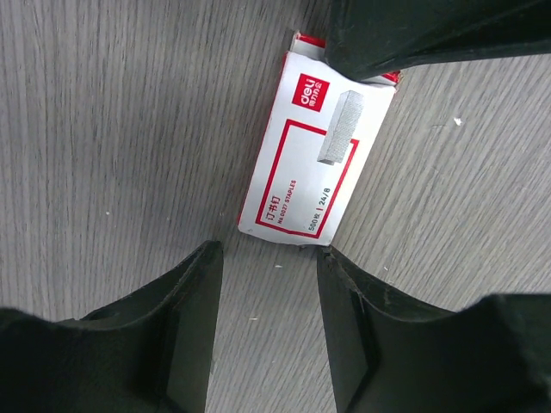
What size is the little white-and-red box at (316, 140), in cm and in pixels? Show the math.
Actual size: about 6.6 cm
Opposite edges: (283, 242), (339, 74)
Size in the image = sqrt((339 - 283)^2 + (242 - 74)^2) = 177 px
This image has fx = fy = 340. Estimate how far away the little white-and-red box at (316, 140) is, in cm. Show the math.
Distance = focal length * actual size / size in the image = 340 * 6.6 / 177 = 12.7 cm
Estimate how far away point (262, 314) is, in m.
0.169
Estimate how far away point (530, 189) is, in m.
0.139
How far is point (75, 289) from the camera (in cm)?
16.3
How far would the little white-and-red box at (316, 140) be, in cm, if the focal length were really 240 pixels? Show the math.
Distance = focal length * actual size / size in the image = 240 * 6.6 / 177 = 8.9 cm
